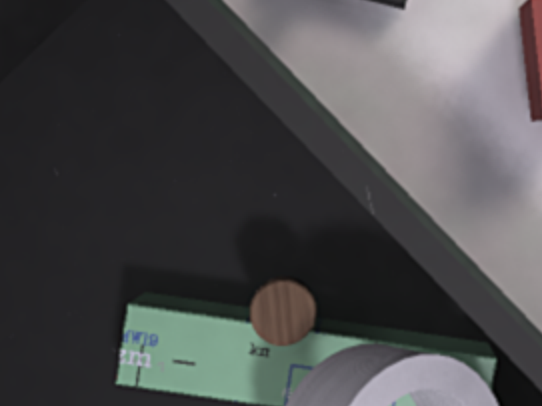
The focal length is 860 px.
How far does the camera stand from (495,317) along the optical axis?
279mm

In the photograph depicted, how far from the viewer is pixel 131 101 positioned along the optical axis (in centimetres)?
51.0

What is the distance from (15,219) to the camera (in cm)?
52.3

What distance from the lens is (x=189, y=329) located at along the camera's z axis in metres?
0.477

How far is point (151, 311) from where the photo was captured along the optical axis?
479 millimetres

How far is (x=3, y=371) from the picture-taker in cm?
53.0

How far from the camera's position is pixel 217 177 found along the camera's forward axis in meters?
0.507

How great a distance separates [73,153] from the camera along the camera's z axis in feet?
1.694

